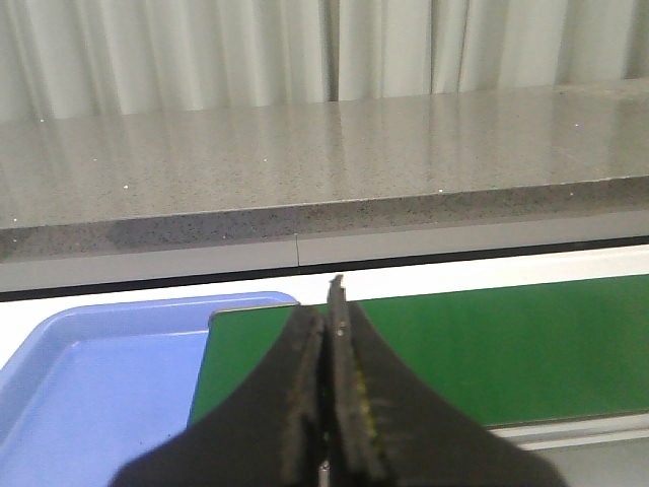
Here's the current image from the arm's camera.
more distant: pixel <582, 443> or pixel <40, 311> = Pixel <40, 311>.
depth at pixel <319, 465> = 85 mm.
pixel <284, 37> z distance from camera = 1075 mm.
farther from lens, pixel <593, 291> or pixel <536, 252> = Pixel <536, 252>.
estimated depth of pixel <273, 272> = 625 mm.
pixel <593, 291> → pixel <536, 252> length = 226 mm.
